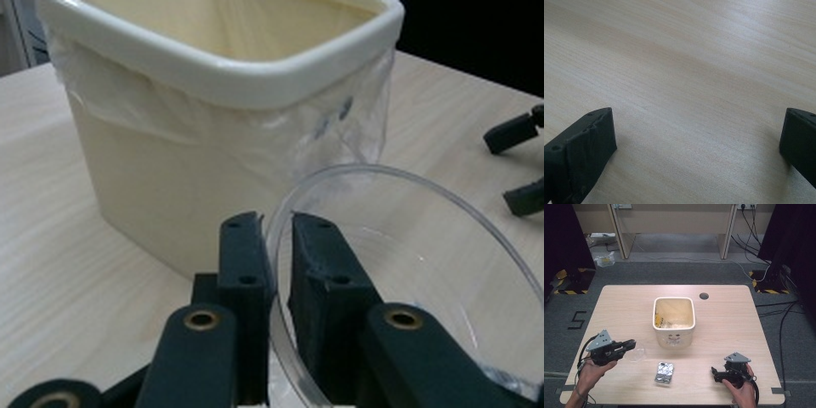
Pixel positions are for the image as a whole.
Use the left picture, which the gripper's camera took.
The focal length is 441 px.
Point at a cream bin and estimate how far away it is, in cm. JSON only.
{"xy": [218, 100], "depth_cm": 17.3}
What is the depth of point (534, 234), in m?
0.331
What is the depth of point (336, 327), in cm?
7.9
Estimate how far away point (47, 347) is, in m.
0.239
